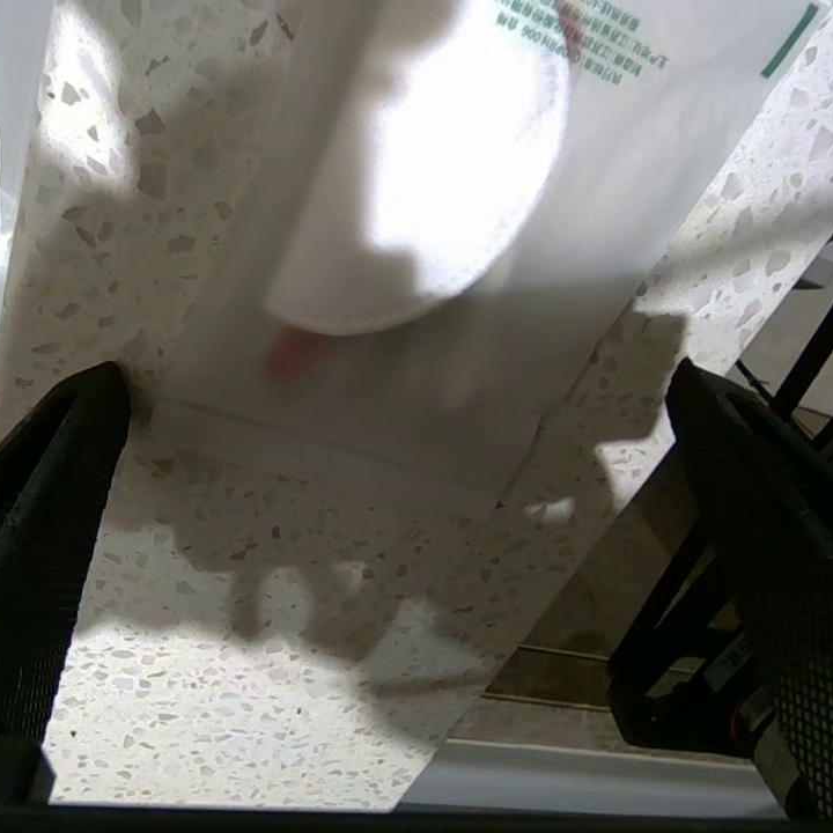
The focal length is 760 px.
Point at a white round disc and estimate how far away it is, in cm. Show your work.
Location: (429, 175)
Edge pixels: (334, 130), (532, 212)
Apparent size = √((532 - 334)² + (212 - 130)²) = 214 px
Real size ≈ 3.3 cm
Depth = focal length · real size / apparent size = 760 · 3.3 / 214 = 11.7 cm
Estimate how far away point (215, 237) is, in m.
0.116
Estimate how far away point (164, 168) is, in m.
0.109
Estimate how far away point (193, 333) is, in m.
0.125
